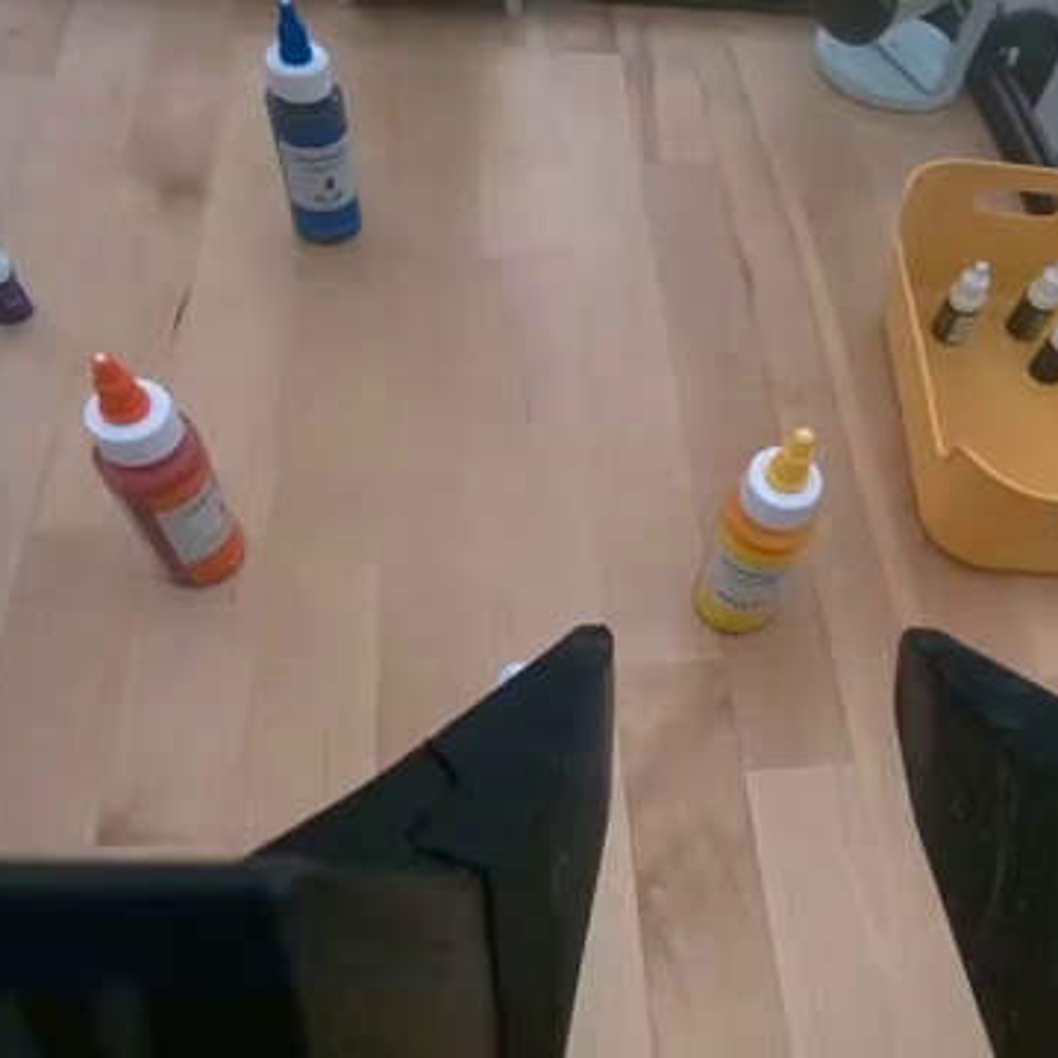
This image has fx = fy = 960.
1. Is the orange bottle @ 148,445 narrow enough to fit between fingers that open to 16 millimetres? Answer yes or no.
No.
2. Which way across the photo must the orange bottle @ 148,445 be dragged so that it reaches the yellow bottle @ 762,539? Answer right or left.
Right.
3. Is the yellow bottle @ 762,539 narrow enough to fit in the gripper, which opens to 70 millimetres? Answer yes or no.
Yes.
